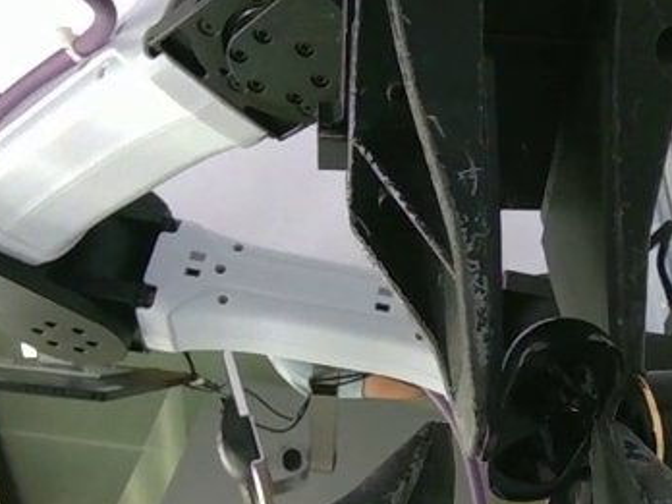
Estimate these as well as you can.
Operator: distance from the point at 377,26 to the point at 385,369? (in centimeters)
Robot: Approximately 33.4 centimeters
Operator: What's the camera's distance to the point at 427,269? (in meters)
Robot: Approximately 0.193 meters
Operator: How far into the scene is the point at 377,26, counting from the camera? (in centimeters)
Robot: Approximately 18.3 centimeters
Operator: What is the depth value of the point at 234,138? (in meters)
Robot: Approximately 0.342 meters
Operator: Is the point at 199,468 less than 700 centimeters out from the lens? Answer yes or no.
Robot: Yes
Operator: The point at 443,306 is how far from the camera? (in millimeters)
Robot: Approximately 185 millimeters
